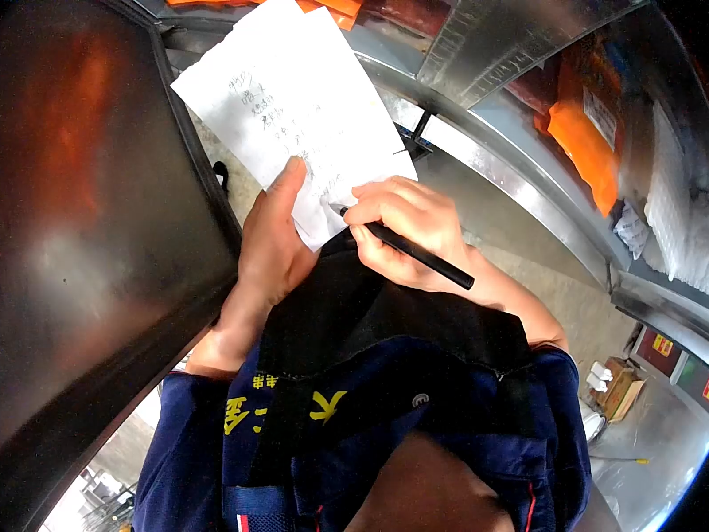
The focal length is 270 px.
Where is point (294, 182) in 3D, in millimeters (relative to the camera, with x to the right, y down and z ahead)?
(-44, -63, 194)

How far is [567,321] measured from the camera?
1445mm

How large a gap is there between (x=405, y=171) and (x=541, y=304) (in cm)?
23.0

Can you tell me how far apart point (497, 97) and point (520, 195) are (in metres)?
0.164

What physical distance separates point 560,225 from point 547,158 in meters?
0.139

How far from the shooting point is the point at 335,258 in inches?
9.46

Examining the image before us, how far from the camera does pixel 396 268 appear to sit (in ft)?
0.669

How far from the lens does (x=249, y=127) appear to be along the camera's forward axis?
6.75 inches

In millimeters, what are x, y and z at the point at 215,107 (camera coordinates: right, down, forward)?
(-95, -112, 149)

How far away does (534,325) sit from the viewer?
25.2cm

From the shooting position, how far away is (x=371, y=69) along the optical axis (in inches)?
12.88

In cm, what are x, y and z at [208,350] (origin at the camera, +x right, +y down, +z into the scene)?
(-15.0, 8.8, 24.4)

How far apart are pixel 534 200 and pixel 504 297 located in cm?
25.4

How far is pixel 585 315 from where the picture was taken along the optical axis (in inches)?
62.50

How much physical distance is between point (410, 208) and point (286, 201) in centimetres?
9.0

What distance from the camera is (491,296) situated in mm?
239

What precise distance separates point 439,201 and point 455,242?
0.107 ft

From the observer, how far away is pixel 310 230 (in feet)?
0.750
